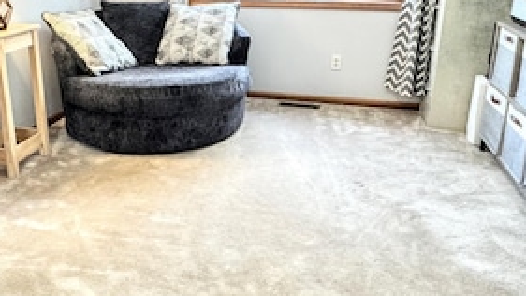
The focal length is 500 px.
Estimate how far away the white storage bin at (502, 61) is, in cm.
271.9
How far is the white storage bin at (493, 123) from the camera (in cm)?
285.4
